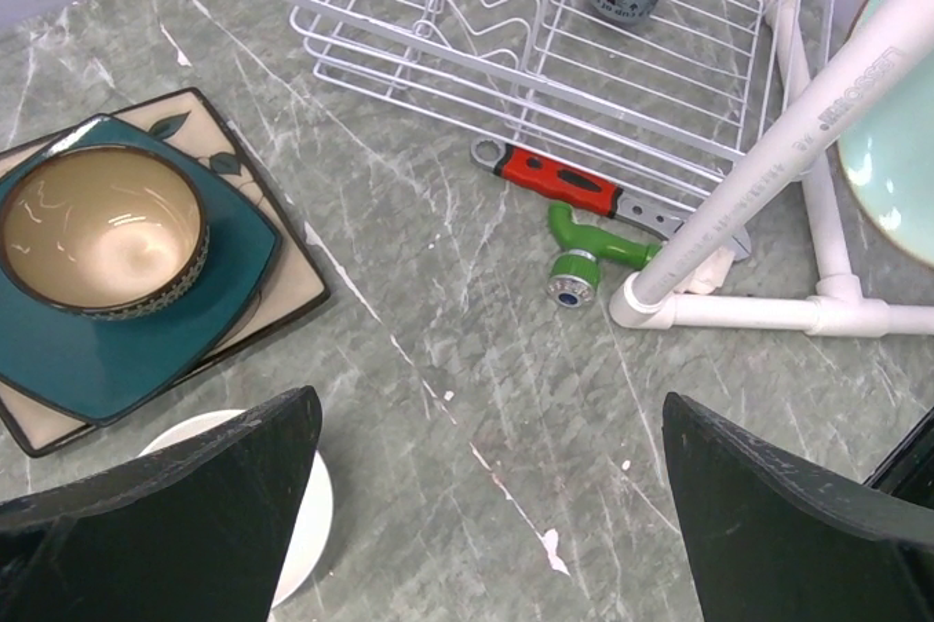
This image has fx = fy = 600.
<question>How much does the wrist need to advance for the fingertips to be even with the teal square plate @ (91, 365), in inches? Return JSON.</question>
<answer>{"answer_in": 5.3}</answer>
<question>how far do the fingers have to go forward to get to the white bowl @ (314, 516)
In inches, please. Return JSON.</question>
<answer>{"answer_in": 2.2}</answer>
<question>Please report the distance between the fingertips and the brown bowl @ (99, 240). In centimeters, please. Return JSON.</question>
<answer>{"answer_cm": 36.2}</answer>
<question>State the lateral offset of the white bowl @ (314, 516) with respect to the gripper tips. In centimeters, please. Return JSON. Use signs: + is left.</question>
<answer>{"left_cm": 11.2}</answer>
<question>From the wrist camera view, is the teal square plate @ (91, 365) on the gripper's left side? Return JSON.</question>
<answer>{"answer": true}</answer>
